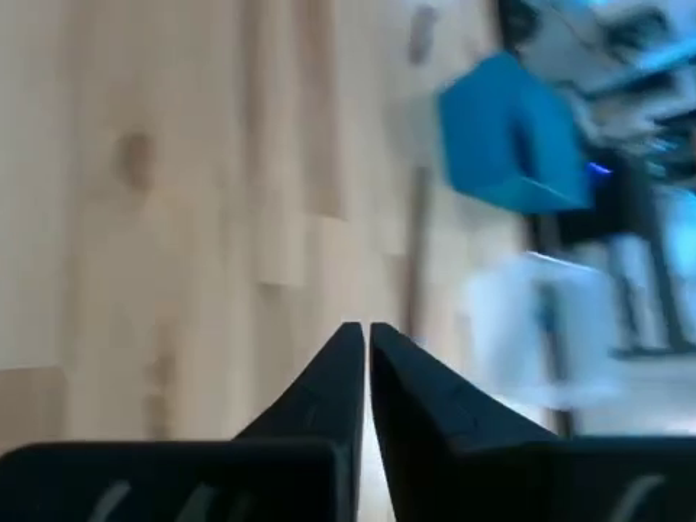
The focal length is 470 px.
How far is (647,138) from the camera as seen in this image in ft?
11.331

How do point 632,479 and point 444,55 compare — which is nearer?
point 632,479

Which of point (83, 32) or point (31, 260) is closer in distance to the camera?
point (31, 260)

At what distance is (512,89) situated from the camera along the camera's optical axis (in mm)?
494

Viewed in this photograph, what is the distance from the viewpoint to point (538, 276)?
1.745 ft

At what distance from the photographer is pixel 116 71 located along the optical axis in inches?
9.14

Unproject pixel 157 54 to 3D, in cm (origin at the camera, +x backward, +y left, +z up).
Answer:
(-25.1, 10.5, 11.3)

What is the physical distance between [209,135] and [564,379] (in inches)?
18.07

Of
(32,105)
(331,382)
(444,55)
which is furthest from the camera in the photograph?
(444,55)

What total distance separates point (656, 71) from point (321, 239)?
4.136 metres

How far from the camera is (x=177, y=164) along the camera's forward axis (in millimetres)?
247

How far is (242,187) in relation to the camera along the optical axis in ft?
0.905

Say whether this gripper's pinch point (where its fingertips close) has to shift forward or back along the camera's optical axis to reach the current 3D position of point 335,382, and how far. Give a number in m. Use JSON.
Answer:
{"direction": "back", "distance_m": 0.035}

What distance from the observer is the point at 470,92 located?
1.436 feet

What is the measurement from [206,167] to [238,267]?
59 mm

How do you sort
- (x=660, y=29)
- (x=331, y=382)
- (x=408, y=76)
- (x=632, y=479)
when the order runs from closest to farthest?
(x=632, y=479) → (x=331, y=382) → (x=408, y=76) → (x=660, y=29)

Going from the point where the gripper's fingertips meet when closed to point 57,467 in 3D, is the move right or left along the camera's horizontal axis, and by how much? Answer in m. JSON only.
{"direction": "left", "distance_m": 0.027}

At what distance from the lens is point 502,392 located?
1.478 ft

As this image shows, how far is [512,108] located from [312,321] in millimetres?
384

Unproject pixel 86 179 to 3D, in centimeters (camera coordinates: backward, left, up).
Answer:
(-21.1, 12.2, 3.8)

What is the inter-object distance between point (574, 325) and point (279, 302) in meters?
0.389

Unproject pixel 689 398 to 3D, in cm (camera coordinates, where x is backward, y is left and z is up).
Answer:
(-285.0, -201.8, -81.3)

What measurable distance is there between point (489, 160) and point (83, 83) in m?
0.321

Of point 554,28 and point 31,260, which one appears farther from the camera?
point 554,28

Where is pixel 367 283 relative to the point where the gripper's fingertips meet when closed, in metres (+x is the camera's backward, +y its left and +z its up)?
(-0.231, -0.008, 0.003)

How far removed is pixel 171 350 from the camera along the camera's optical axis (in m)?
0.225

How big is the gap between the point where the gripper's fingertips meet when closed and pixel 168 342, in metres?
0.149
